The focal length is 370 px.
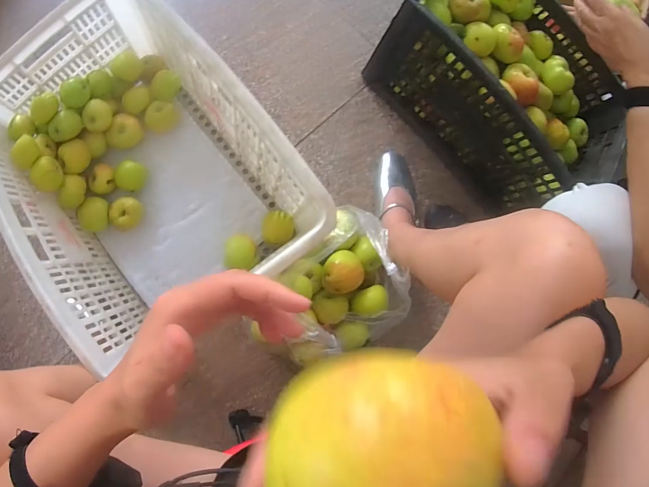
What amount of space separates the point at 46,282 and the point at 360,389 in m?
0.477

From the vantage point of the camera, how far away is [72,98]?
0.507 m

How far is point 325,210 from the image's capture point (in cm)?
42.9

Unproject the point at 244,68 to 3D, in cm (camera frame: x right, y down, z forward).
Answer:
(-15.9, -36.2, 70.1)

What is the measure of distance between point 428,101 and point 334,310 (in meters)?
0.426

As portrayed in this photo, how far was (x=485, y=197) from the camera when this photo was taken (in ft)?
2.465

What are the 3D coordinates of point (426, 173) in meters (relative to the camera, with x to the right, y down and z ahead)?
(0.216, -0.142, 0.753)

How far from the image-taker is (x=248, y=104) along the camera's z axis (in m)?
0.416

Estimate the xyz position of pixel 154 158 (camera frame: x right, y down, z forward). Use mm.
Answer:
(-317, -158, 637)

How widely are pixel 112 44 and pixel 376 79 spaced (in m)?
0.534

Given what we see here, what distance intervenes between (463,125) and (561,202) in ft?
0.990

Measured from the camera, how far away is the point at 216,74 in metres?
0.425

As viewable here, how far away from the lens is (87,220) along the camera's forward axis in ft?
1.936

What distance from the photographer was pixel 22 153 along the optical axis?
1.462ft

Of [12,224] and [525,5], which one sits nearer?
[12,224]

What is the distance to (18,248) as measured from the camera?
363 millimetres

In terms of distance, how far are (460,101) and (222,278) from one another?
56.9 cm

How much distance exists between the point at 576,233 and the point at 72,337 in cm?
53.4

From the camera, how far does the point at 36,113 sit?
472 millimetres
